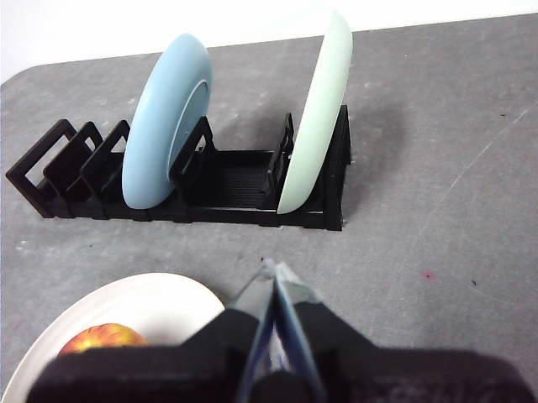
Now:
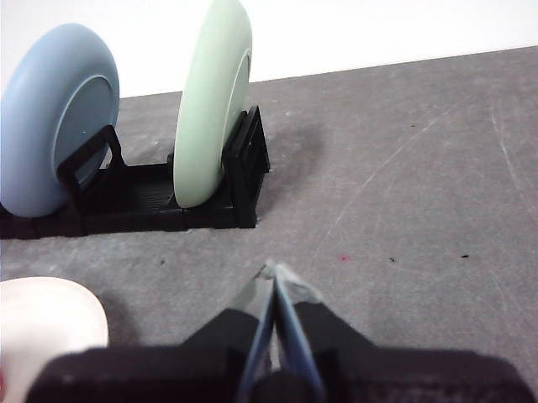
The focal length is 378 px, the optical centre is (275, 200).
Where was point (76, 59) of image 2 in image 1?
[186, 78]
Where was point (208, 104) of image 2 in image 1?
[316, 144]
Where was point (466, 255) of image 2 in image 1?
out of view
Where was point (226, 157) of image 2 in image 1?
[323, 176]
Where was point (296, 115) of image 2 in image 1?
[375, 88]
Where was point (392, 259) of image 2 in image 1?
[473, 282]
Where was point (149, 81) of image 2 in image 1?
[219, 32]
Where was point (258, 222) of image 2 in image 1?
[344, 225]
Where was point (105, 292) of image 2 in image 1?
[218, 285]
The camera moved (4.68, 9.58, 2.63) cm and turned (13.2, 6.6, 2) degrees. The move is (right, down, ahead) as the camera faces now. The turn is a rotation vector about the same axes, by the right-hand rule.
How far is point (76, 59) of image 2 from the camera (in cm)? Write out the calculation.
Same point in image 1: (186, 78)
Lens distortion: small
Without the rotation = (186, 78) rotated by (-13.2, -6.6, -2) degrees = (141, 170)
Parallax in y = 170 - 59 = 111 px
Pixels from centre = 170 - 200 = -30 px
Depth = (focal length * move down - pixels from centre * move ahead) / parallax = (378 * 9.58 - (-30) * 2.63) / 111 = (3621.24 - (-78.9)) / 111 = 3700.14 / 111 = 33.3 cm
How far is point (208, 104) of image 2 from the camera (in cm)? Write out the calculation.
Same point in image 1: (316, 144)
Lens distortion: small
Without the rotation = (316, 144) rotated by (-13.2, -6.6, -2) degrees = (272, 231)
Parallax in y = 231 - 104 = 127 px
Pixels from centre = 231 - 200 = 31 px
Depth = (focal length * move down - pixels from centre * move ahead) / parallax = (378 * 9.58 - 31 * 2.63) / 127 = (3621.24 - 81.53) / 127 = 3539.71 / 127 = 27.9 cm
